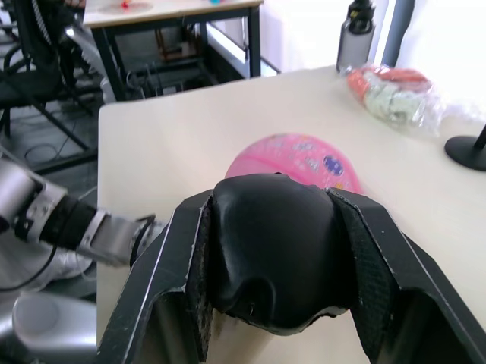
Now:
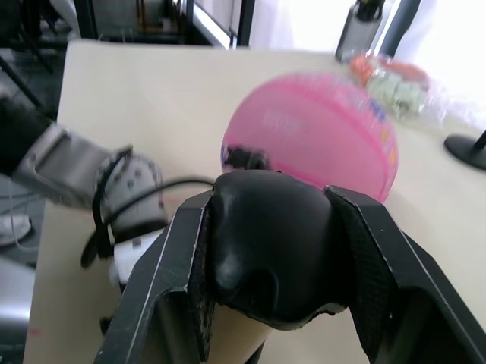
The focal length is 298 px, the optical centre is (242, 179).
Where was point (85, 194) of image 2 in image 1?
[124, 258]
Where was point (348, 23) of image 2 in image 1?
[342, 39]
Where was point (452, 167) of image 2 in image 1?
[451, 172]
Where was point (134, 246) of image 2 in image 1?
hidden
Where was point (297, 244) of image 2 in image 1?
on the gripper
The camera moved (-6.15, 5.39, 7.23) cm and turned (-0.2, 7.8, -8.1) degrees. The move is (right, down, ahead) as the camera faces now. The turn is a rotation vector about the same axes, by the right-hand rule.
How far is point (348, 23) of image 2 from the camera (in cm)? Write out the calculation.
Match in image 1: (342, 39)
Lens distortion: small
Without the rotation = (342, 39) rotated by (0.2, -7.8, 8.1) degrees = (317, 55)
Parallax in y = 55 - 23 = 32 px
Pixels from centre = 55 - 179 = -124 px
Depth = (focal length * move down - pixels from centre * move ahead) / parallax = (298 * 5.39 - (-124) * 7.23) / 32 = (1606.22 - (-896.52)) / 32 = 2502.74 / 32 = 78.2 cm
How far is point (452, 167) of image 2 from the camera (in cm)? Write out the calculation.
Match in image 1: (451, 172)
Lens distortion: small
Without the rotation = (451, 172) rotated by (0.2, -7.8, 8.1) degrees = (395, 196)
Parallax in x = 395 - 452 = -57 px
Pixels from centre = 395 - 242 = 153 px
Depth = (focal length * move right - pixels from centre * move ahead) / parallax = (298 * (-6.15) - 153 * 7.23) / (-57) = (-1832.7 - 1106.19) / (-57) = -2938.89 / (-57) = 51.6 cm
